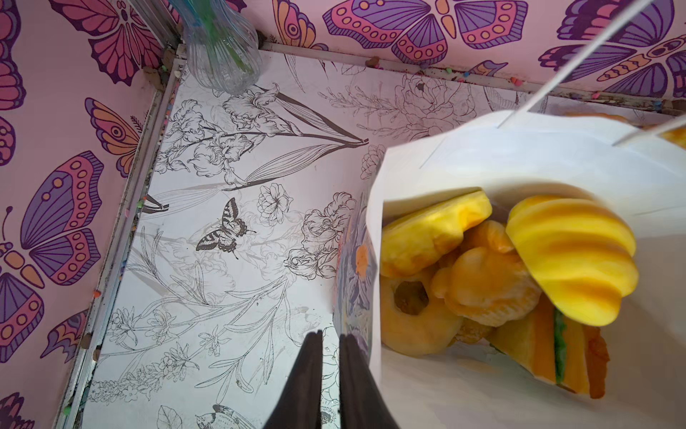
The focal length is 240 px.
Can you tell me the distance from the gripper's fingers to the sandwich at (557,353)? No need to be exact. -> About 7 in.
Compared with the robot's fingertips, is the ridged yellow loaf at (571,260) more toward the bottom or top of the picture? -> Top.
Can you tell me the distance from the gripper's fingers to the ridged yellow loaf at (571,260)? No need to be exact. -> About 7 in.
